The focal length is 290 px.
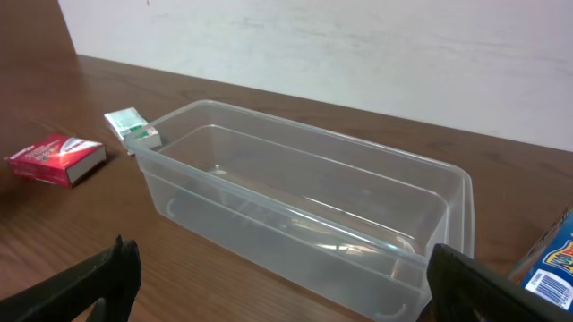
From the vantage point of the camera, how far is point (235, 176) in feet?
1.333

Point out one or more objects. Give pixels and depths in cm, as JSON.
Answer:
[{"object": "blue carton", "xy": [547, 259], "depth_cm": 15.3}]

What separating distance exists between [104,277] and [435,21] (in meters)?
0.553

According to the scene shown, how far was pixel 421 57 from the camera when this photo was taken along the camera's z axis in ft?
1.652

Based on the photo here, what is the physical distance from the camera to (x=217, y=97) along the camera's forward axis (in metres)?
0.647

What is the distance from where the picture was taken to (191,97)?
0.643 metres

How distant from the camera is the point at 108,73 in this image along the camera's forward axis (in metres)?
0.762

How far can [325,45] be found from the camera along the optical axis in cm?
56.4

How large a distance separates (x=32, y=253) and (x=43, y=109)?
0.410 metres

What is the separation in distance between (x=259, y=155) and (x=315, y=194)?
0.087m

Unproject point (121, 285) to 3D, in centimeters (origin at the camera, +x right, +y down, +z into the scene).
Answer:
(-4.8, 3.7, 8.5)

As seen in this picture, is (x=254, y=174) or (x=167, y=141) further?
(x=254, y=174)

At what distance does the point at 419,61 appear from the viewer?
508 mm

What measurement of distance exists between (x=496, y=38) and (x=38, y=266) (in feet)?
2.176

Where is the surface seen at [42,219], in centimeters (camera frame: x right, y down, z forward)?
(-27.6, 6.8, 32.8)

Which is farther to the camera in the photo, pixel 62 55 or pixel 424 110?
pixel 62 55

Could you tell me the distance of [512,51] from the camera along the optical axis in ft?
1.476

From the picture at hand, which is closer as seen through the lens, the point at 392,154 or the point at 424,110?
the point at 392,154
